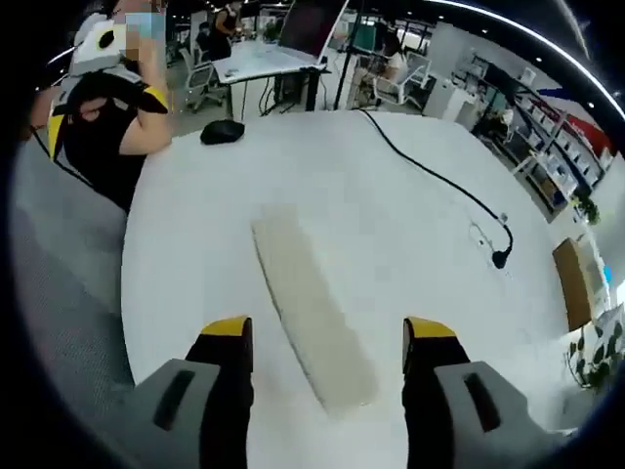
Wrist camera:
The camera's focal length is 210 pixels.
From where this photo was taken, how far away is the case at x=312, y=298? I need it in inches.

8.7

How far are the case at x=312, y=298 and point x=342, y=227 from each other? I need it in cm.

10.9

